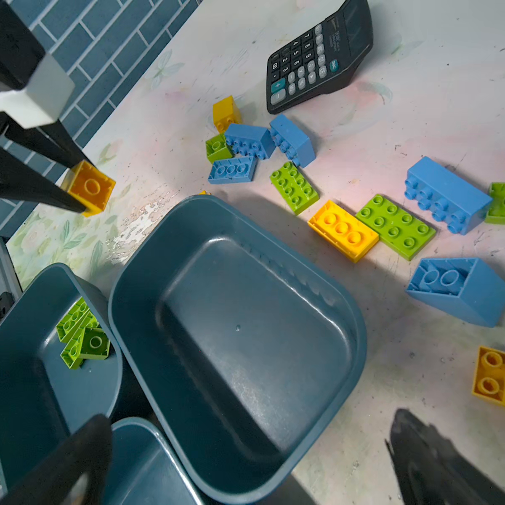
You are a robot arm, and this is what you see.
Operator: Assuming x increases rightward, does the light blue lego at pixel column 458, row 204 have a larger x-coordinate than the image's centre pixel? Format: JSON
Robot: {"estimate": "yes"}
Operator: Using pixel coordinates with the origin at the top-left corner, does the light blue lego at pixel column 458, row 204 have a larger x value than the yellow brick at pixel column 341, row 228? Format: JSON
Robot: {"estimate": "yes"}
